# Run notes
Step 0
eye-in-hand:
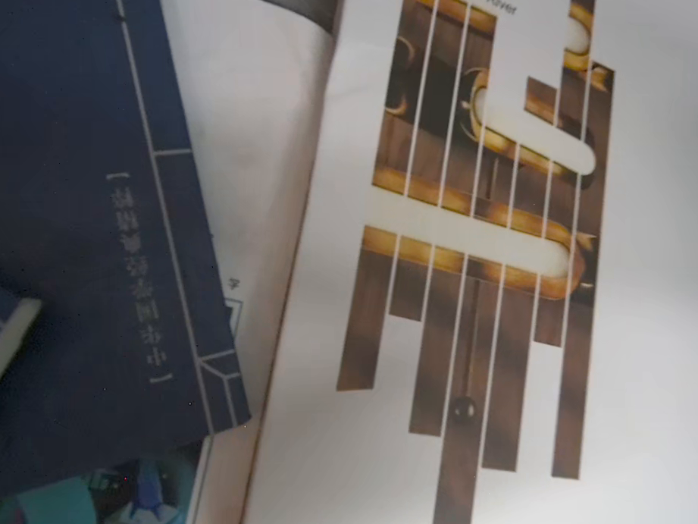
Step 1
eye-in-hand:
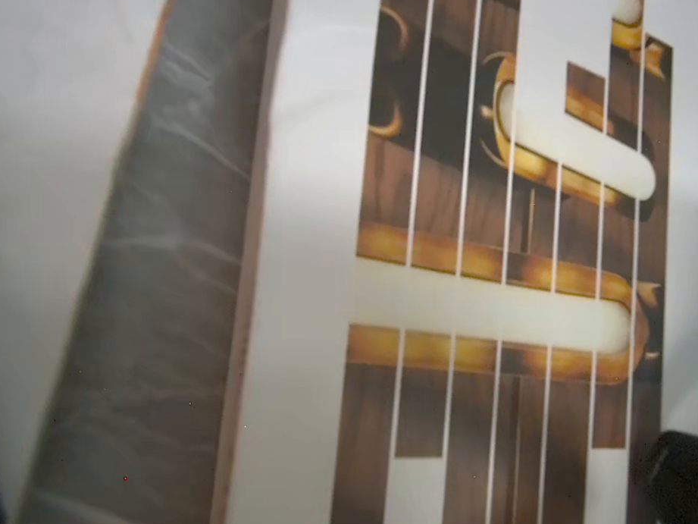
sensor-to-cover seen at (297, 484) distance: 8.6cm
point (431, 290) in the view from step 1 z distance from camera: 9.9cm
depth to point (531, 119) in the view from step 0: 17.1cm
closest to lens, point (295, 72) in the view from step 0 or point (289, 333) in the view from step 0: point (289, 333) in the view from step 0
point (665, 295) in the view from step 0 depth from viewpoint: 17.5cm
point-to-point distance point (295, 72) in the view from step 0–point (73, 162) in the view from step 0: 6.5cm
